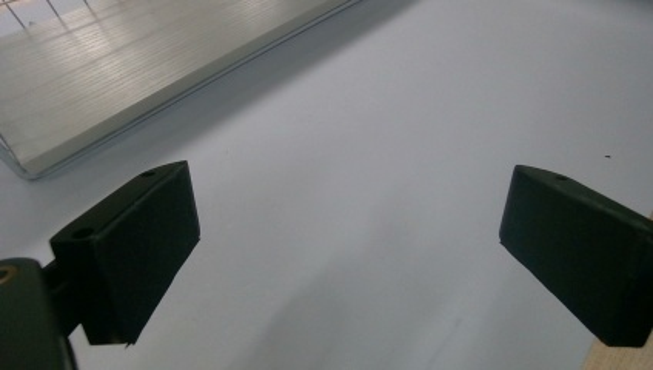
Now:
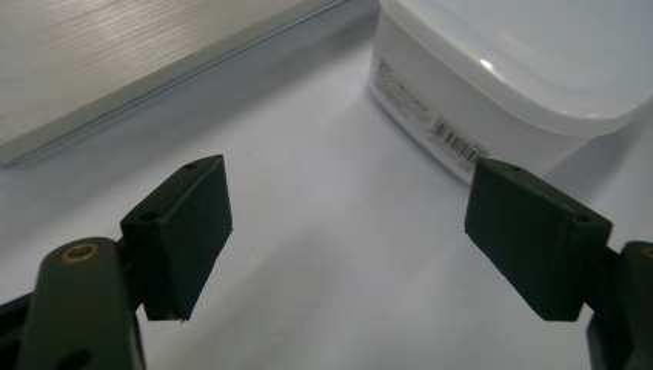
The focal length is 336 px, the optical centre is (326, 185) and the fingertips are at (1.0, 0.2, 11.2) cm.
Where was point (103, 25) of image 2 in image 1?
[107, 68]
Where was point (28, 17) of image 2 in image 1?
[49, 69]
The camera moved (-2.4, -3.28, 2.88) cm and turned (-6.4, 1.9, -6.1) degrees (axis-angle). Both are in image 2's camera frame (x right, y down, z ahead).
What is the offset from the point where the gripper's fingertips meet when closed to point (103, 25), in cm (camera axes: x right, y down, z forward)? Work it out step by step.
In image 1: (107, 68)
Lens distortion: small
Corrected for the turn = (107, 68) rotated by (6.4, -1.9, 6.1) degrees = (96, -5)
Disparity in y = -5 - 25 = -30 px
Pixels from centre = -5 - 185 = -190 px
Depth = (focal length * move down - pixels from centre * move ahead) / disparity = (336 * (-3.28) - (-190) * 2.88) / (-30) = (-1102.08 - (-547.2)) / (-30) = -554.88 / (-30) = 18.5 cm
Right of the camera: about -12.5 cm
Down from the camera: about -8.9 cm
Offset = (right, down, depth) - fingertips = (-12.5, -8.9, 18.5) - (1.0, 0.2, 11.2) = (-13.5, -9.1, 7.3) cm
Between the fingers? no
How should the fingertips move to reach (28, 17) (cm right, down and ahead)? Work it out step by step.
In image 1: (49, 69)
Lens distortion: small
Corrected for the turn = (49, 69) rotated by (6.4, -1.9, 6.1) degrees = (32, -12)
Disparity in y = -12 - 17 = -29 px
Pixels from centre = -12 - 185 = -197 px
Depth = (focal length * move down - pixels from centre * move ahead) / disparity = (336 * (-3.28) - (-197) * 2.88) / (-29) = (-1102.08 - (-567.36)) / (-29) = -534.72 / (-29) = 18.4 cm
Right of the camera: about -16.5 cm
Down from the camera: about -9.3 cm
Offset = (right, down, depth) - fingertips = (-16.5, -9.3, 18.4) - (1.0, 0.2, 11.2) = (-17.5, -9.5, 7.2) cm
Between the fingers? no
